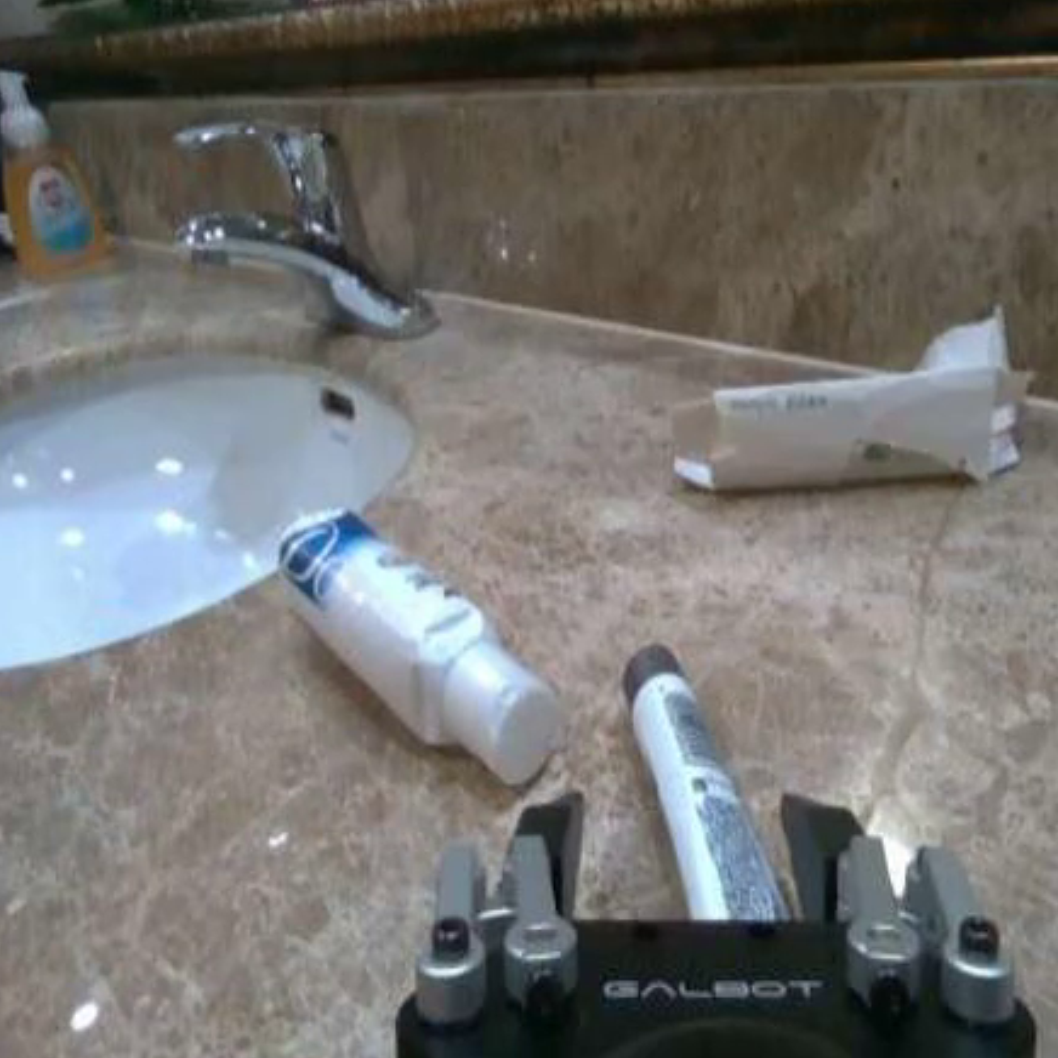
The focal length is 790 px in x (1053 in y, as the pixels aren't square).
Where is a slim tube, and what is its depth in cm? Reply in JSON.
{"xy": [695, 785], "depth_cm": 22.4}
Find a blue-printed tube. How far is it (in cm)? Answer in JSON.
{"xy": [413, 641], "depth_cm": 26.4}
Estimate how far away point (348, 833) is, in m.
0.250
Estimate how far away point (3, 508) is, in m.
0.551
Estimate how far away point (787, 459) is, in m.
0.368
